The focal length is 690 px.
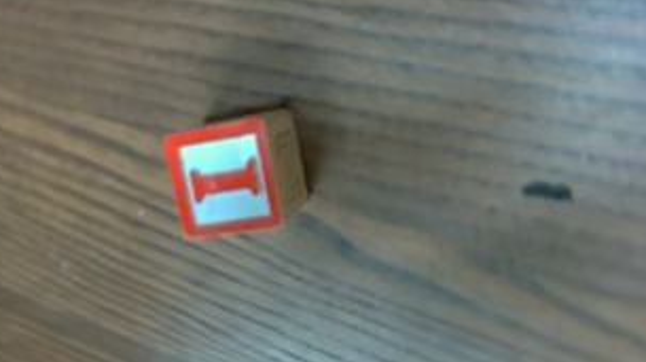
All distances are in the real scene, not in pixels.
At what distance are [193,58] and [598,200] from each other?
0.408 ft

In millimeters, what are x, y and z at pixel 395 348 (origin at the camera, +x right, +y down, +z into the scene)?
(23, 53, 216)

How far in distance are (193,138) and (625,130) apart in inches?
4.52

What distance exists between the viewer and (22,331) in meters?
0.248

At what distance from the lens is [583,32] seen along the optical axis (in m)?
0.189

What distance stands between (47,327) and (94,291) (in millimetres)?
27

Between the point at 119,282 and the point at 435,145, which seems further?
the point at 119,282

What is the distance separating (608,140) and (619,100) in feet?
0.035

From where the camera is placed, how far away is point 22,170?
0.234 meters

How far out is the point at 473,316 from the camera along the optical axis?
0.209 metres

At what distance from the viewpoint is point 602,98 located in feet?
0.626

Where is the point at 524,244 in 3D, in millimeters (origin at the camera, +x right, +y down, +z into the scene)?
(57, 19, 202)

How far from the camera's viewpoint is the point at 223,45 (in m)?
0.211

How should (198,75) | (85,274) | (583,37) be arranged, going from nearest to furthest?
1. (583,37)
2. (198,75)
3. (85,274)

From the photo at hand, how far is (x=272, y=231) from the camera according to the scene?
0.716ft

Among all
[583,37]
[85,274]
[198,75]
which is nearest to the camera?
[583,37]

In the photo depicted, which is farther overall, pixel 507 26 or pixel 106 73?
pixel 106 73

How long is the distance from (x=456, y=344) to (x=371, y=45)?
93 millimetres

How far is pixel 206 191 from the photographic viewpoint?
0.188 metres

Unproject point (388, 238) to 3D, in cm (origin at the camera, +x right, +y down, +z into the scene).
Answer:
(1.9, 1.8, 21.0)

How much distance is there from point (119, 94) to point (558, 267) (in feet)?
0.473

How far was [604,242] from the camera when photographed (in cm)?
19.7
